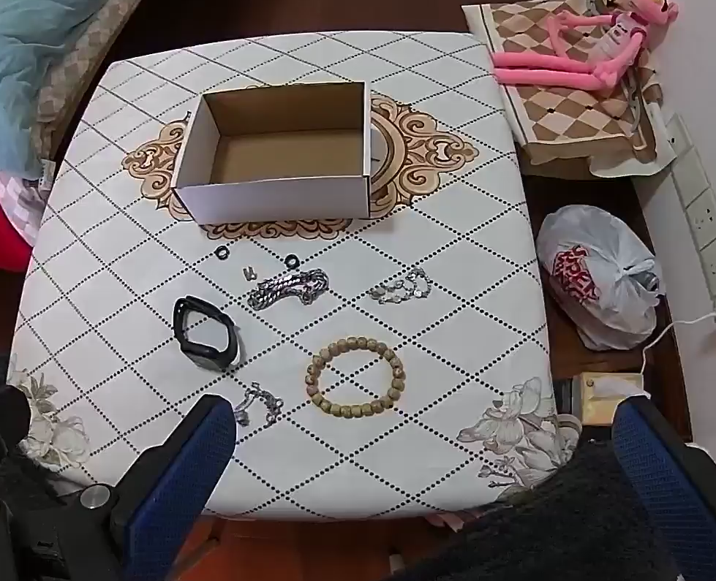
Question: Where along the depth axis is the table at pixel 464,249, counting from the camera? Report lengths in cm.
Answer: 42 centimeters

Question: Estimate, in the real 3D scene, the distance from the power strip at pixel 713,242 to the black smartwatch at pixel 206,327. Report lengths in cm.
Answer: 78 centimeters

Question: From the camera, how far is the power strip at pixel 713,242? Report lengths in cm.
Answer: 60 centimeters

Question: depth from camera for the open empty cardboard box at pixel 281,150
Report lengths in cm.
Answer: 47 centimeters

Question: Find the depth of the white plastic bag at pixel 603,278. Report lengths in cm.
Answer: 69 centimeters

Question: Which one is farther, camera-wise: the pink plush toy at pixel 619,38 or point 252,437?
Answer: the pink plush toy at pixel 619,38

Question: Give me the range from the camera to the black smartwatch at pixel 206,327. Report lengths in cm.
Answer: 41 centimeters

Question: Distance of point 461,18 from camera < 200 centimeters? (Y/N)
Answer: Y

